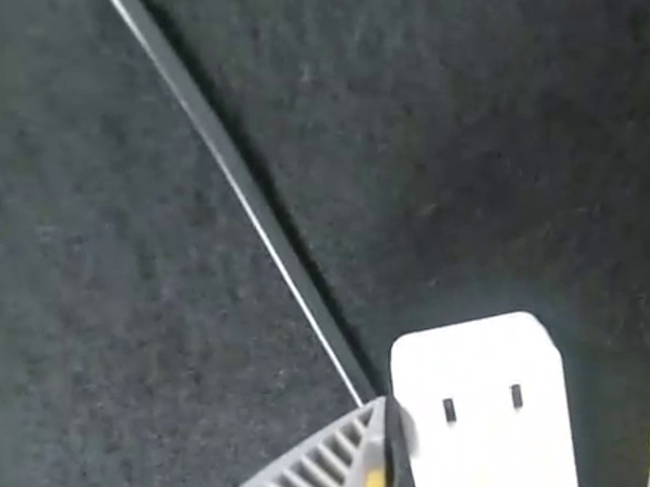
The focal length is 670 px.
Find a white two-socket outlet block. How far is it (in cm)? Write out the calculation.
Pixel: (480, 393)
Edge pixels: (413, 472), (571, 440)
Apparent span = √((571 - 413)² + (472 - 440)²) = 161 px
Real span ≈ 2.9 cm
Distance = focal length · real span / apparent span = 670 · 2.9 / 161 = 12.1 cm
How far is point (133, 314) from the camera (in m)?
0.13
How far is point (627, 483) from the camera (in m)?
0.15
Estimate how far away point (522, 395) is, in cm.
11.7
